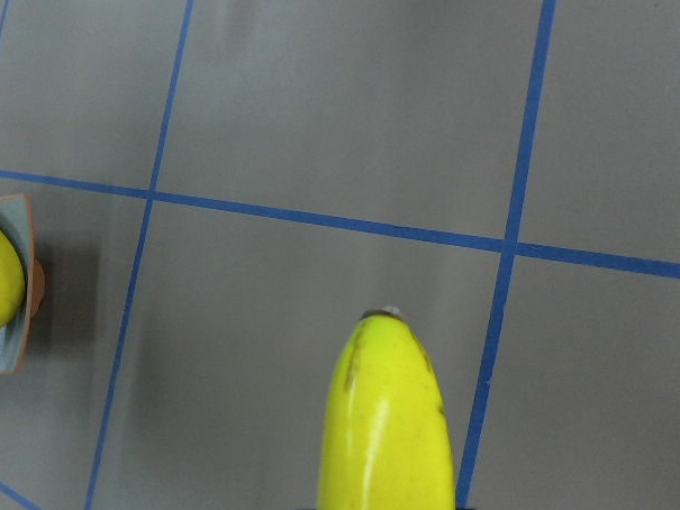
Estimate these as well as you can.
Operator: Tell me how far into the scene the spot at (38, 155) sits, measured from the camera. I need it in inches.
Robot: roughly 28 inches
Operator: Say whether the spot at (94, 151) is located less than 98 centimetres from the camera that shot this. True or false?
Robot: true
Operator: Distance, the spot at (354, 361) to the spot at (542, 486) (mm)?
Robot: roughly 287 millimetres
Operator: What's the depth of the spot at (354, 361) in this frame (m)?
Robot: roughly 0.16 metres
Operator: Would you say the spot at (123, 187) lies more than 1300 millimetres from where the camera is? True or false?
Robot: false
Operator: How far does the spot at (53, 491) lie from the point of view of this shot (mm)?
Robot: roughly 619 millimetres
